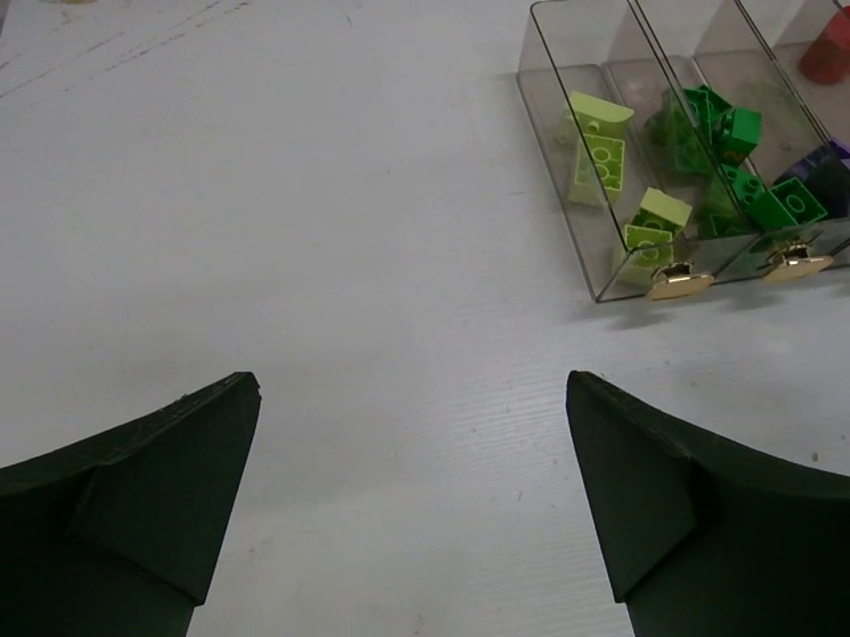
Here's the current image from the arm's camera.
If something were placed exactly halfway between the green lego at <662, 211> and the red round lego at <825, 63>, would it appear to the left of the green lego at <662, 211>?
no
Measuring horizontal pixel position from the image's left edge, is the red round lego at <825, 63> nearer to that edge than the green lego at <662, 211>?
no
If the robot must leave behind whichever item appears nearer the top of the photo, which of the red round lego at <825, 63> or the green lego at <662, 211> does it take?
the green lego
